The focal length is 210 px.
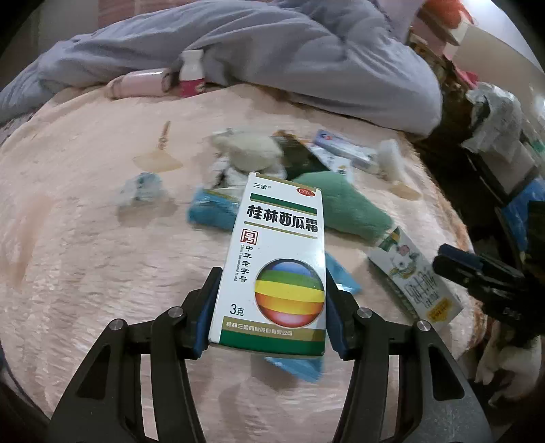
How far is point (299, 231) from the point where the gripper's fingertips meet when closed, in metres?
0.04

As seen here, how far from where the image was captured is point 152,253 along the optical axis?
0.18m

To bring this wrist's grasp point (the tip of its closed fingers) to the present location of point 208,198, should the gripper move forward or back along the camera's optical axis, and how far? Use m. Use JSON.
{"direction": "forward", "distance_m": 0.065}

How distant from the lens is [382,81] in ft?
0.86

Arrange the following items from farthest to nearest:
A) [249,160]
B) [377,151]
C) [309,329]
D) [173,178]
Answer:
[377,151], [173,178], [249,160], [309,329]

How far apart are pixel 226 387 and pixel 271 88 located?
0.47 m

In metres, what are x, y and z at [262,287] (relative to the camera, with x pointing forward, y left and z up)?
(0.091, 0.003, -0.029)

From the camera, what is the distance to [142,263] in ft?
0.56

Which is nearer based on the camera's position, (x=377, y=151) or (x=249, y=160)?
(x=249, y=160)

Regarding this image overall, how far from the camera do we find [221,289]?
0.09 metres

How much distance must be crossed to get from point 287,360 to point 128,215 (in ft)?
0.69

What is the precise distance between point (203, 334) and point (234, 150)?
180mm

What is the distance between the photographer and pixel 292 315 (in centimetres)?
8.6

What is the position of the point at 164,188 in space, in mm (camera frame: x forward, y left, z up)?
(225, 126, 39)

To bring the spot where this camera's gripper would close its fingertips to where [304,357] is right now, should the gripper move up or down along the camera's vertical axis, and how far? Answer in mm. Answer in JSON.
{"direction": "down", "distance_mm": 26}

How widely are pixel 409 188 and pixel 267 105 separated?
11.86 inches

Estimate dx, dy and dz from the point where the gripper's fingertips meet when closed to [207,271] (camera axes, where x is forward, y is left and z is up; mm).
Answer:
(50, 56, -10)

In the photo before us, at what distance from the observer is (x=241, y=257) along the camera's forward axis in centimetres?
9.7

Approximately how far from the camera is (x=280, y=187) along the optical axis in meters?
0.13

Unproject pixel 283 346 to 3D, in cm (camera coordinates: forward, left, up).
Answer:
(7.8, -0.6, -5.3)

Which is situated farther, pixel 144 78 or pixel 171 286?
pixel 144 78

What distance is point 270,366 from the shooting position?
138 mm

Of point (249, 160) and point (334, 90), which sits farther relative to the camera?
point (334, 90)

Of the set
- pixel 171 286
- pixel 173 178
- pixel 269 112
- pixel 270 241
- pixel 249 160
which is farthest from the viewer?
pixel 269 112

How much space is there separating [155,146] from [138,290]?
20.3cm

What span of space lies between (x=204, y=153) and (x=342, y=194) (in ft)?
0.62

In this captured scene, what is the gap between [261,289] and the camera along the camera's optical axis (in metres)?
0.09
